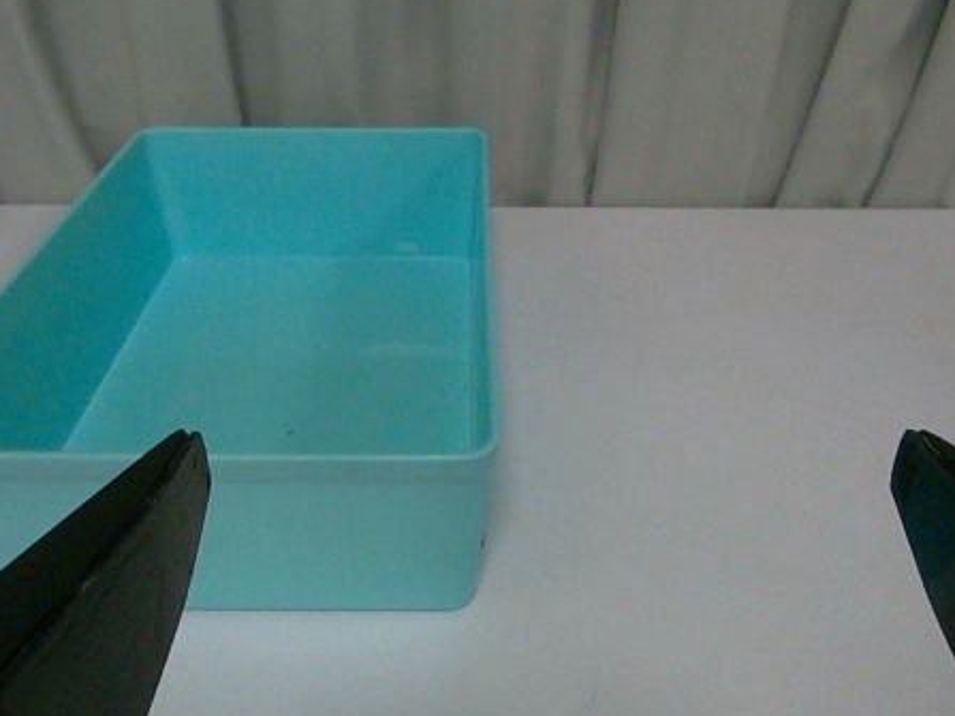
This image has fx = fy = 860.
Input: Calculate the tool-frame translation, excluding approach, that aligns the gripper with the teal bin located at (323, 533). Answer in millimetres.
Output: Move the gripper 62 mm to the left and 188 mm down.
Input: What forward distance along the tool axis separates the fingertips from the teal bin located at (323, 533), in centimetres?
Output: Around 15.6 cm to go.
